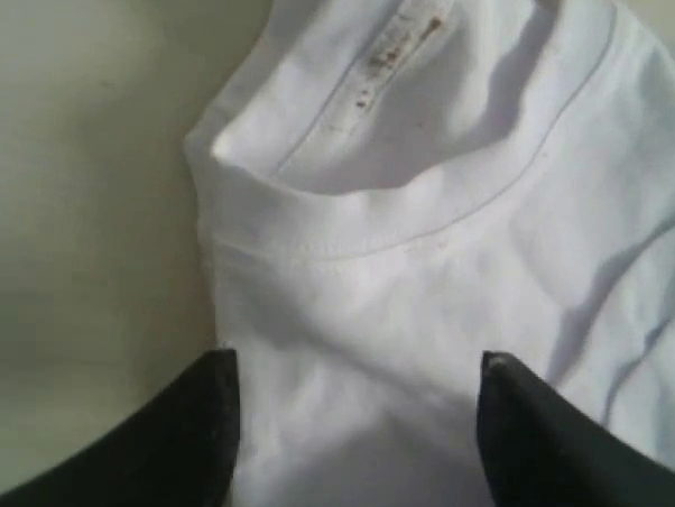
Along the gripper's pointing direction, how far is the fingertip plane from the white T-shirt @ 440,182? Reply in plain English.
Along the gripper's pointing direction, the white T-shirt @ 440,182 lies ahead of the fingertips by 5.4 cm.
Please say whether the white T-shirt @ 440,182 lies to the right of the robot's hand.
yes
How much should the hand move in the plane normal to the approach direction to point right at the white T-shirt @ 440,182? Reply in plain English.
To line the gripper up with the white T-shirt @ 440,182 in its own frame, it should move 2.2 cm right and 3.3 cm up.
